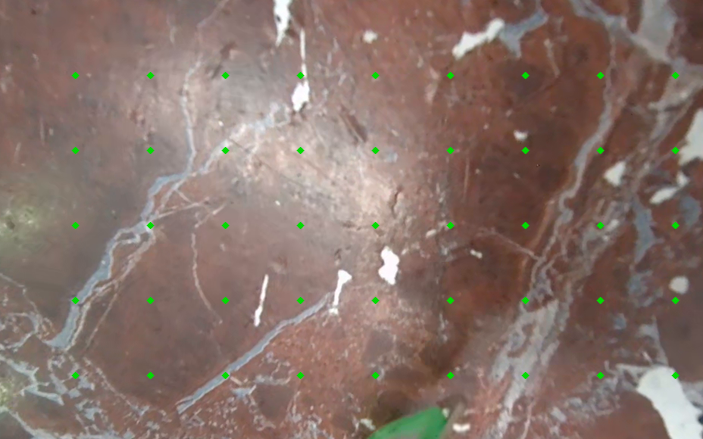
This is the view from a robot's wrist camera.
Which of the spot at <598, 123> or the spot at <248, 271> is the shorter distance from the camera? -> The spot at <598, 123>
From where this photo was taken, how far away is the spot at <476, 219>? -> 10.8 cm
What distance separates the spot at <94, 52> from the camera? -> 11.9 cm
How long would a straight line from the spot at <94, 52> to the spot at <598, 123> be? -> 10.7 cm
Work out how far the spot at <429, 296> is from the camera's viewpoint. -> 11.8 cm
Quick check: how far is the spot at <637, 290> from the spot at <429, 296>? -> 4.5 cm
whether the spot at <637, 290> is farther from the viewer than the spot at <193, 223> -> No
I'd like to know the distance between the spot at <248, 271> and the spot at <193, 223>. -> 1.7 cm
